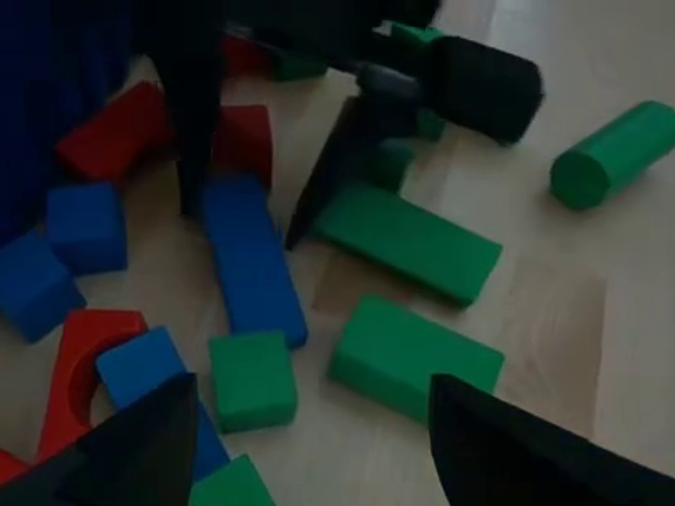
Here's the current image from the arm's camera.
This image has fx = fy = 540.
Which direction, left or right, should a viewer glance to move from the small green block @ (252,357) over to the long green block @ (396,349) in this picture?
Right.
Held up as a printed transparency and seen from its printed side, which side of the long blue block @ (262,304) would the long green block @ (396,349) be on, left or right?
Right.
